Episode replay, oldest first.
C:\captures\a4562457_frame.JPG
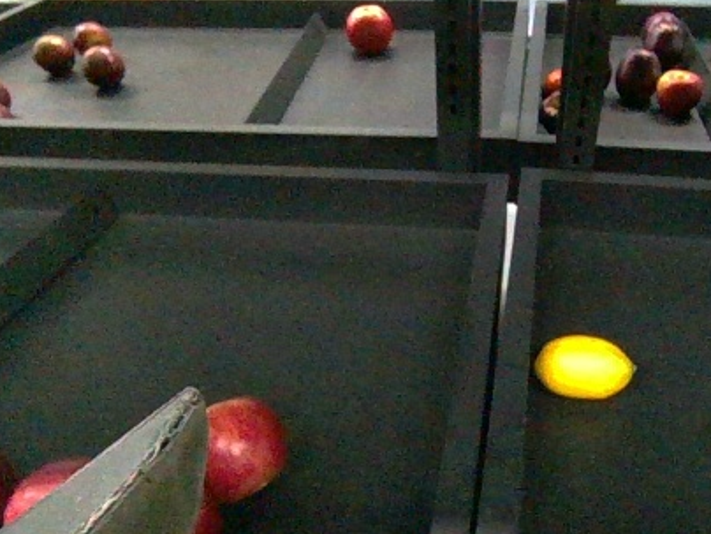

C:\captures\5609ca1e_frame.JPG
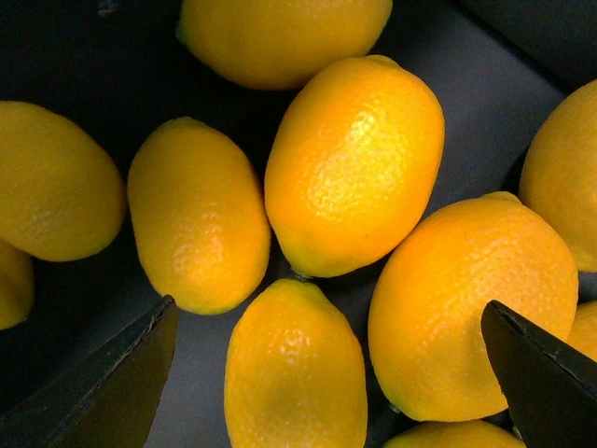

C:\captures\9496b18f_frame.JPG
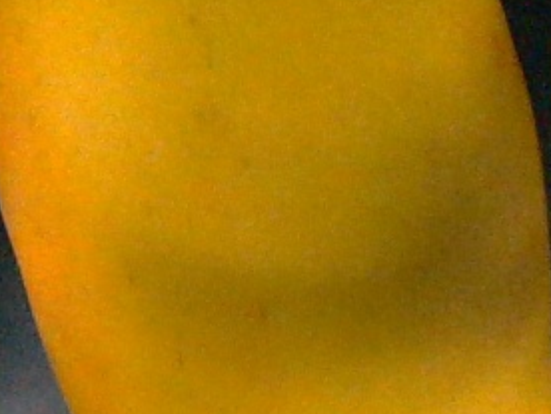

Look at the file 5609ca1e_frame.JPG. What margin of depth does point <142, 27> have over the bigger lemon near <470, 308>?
0.080 metres, approximately.
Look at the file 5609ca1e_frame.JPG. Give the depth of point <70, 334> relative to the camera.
Roughly 0.178 metres from the viewpoint.
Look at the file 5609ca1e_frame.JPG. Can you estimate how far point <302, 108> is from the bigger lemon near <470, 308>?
I'd say 0.087 metres.
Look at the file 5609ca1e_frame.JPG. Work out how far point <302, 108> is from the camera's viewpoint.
Maybe 0.132 metres.
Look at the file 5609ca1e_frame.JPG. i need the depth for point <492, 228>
Roughly 0.119 metres.
